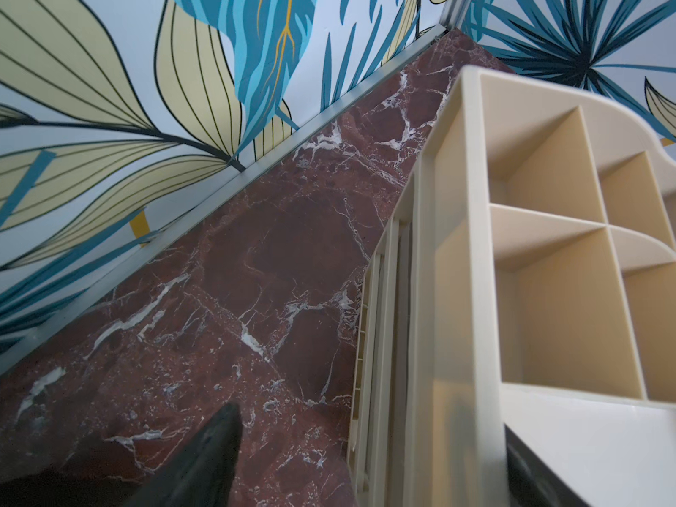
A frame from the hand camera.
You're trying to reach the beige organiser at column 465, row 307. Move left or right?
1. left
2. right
2
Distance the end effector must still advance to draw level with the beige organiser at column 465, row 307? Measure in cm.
0.7 cm
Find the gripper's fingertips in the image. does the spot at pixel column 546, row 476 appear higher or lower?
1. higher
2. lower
2
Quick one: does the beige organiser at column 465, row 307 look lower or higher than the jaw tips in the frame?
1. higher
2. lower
1
